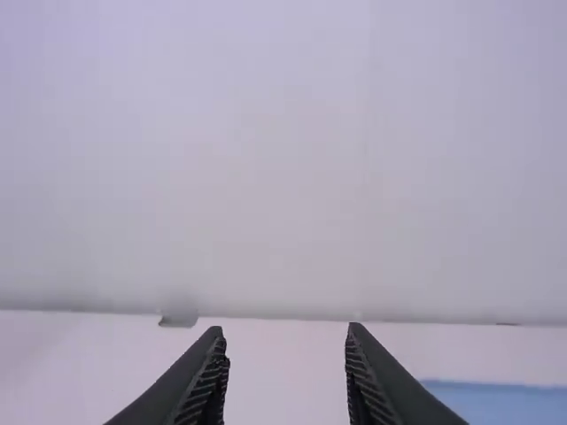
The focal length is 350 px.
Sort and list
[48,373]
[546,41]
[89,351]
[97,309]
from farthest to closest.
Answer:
[97,309], [89,351], [48,373], [546,41]

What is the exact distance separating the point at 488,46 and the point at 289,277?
17.96 inches

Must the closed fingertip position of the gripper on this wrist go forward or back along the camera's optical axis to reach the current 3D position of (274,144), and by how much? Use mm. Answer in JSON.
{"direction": "forward", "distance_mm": 443}

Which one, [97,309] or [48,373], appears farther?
[97,309]

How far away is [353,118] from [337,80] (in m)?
0.06

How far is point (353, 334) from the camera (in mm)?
86

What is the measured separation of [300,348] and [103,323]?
13.94 inches

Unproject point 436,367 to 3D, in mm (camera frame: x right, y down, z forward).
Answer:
(220, 218, 499)

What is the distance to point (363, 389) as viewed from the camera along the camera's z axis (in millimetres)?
75

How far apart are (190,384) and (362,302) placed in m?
0.58

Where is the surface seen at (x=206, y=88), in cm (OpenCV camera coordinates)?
(-11.7, -19.1, 51.9)

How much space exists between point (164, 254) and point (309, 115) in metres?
0.35

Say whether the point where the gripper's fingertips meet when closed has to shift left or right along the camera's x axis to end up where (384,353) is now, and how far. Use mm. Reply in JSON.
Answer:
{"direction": "right", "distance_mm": 21}

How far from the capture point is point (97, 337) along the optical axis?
1.891ft

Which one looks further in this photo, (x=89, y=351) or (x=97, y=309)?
(x=97, y=309)

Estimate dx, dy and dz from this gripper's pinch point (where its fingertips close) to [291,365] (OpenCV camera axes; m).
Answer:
(0.009, 0.184, 0.415)

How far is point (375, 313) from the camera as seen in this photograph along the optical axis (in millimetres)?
618

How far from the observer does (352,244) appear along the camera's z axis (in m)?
0.58

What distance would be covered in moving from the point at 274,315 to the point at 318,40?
46.0cm

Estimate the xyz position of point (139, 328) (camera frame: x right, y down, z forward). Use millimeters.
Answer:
(-250, 194, 596)

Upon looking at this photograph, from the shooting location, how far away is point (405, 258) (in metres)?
0.58

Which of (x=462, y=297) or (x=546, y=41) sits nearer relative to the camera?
(x=546, y=41)

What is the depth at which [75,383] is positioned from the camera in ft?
1.59

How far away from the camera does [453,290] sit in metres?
0.59

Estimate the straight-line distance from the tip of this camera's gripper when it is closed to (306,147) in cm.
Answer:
46.3

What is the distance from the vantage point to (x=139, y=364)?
518 mm

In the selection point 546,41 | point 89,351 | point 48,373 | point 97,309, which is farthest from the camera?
point 97,309
